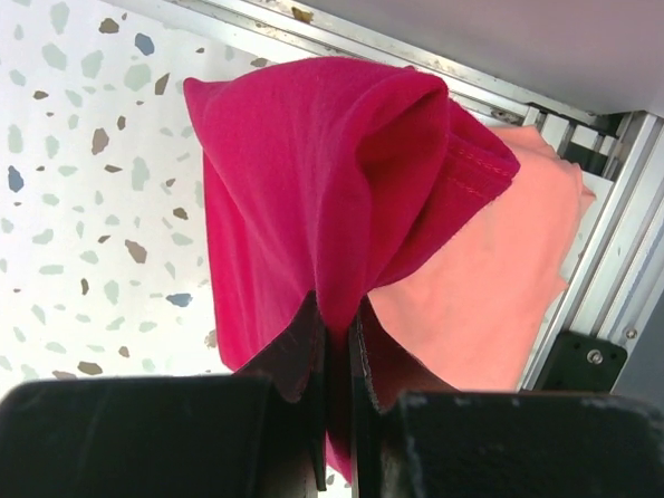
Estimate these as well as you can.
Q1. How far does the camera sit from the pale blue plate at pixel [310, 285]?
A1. I can't spot any pale blue plate.

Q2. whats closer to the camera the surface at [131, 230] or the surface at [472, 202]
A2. The surface at [472, 202]

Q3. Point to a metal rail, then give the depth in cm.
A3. [624, 199], 37.3 cm

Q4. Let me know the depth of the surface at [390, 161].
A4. About 12.4 cm

